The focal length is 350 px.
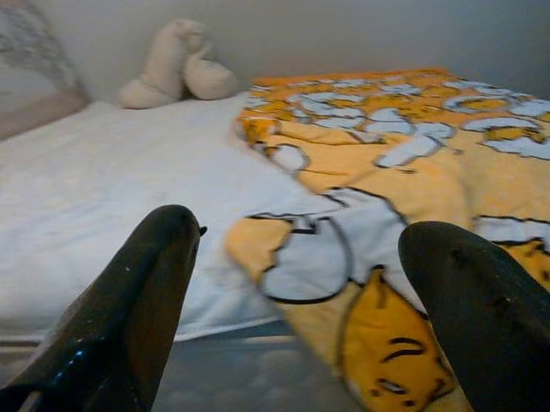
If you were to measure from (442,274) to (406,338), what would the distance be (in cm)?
34.2

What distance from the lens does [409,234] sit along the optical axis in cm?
10.0

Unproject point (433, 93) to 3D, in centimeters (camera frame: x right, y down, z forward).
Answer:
(48.3, -34.0, 106.8)

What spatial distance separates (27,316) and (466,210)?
1.871 ft

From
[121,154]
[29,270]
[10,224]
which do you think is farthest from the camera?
[121,154]

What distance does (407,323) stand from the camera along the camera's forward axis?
1.255ft

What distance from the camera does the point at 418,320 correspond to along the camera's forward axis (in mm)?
379

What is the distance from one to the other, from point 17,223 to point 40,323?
21.3 cm

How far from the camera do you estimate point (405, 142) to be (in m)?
0.596

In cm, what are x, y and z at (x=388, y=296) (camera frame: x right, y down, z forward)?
(12.7, 10.5, 39.6)

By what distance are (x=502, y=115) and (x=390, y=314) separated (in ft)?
2.141

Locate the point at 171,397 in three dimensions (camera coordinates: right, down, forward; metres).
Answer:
(-0.143, 0.263, 0.472)

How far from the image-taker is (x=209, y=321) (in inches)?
16.82

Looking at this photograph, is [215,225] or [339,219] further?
[215,225]

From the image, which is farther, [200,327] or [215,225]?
[215,225]

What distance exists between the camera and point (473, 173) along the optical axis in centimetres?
55.3

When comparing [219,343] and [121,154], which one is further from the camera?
[121,154]

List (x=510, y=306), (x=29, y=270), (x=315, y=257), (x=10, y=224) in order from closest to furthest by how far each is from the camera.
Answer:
1. (x=510, y=306)
2. (x=315, y=257)
3. (x=29, y=270)
4. (x=10, y=224)

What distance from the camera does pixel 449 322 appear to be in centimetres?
8.1

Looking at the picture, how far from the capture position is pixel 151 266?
0.226 ft

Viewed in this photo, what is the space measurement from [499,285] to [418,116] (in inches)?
35.12

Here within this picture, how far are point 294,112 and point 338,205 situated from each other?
0.587 meters

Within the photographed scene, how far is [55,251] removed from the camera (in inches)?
19.65
